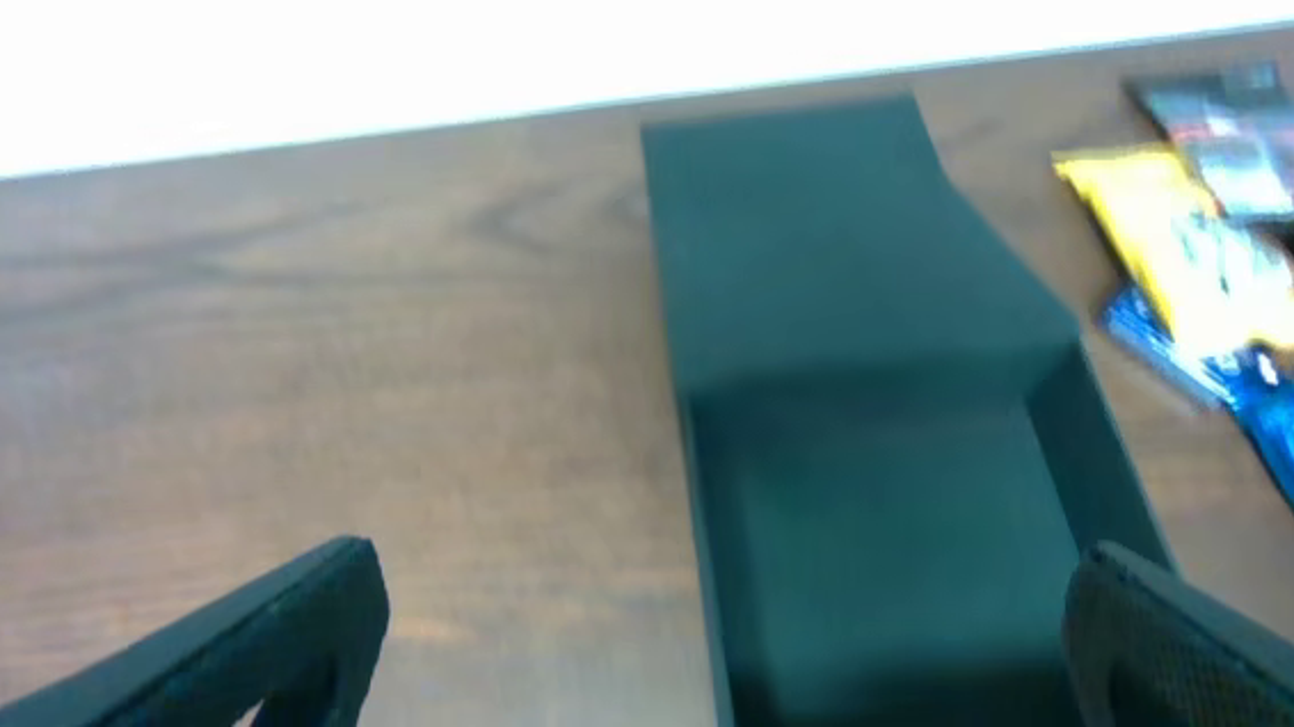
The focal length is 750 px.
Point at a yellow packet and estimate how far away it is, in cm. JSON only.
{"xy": [1233, 296], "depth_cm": 41.1}
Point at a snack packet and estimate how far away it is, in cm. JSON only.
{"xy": [1265, 156], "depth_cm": 49.9}
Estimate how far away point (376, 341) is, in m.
0.449
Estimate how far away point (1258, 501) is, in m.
0.398
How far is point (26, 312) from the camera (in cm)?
46.1
